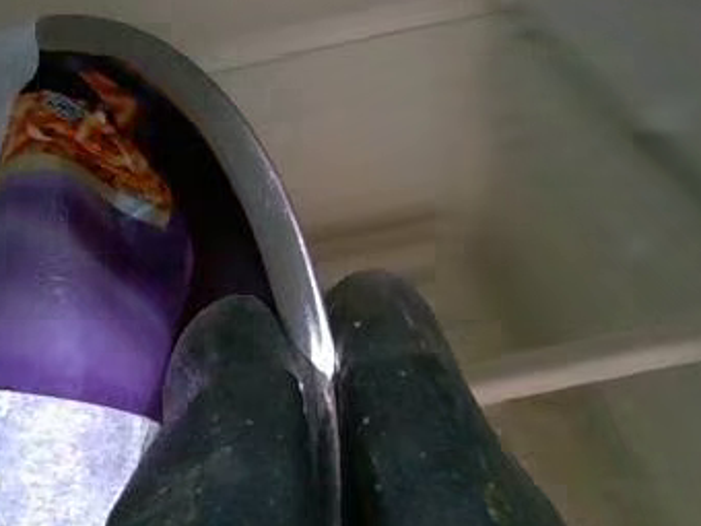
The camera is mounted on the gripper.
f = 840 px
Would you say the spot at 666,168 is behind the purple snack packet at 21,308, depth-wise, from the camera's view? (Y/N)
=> Y
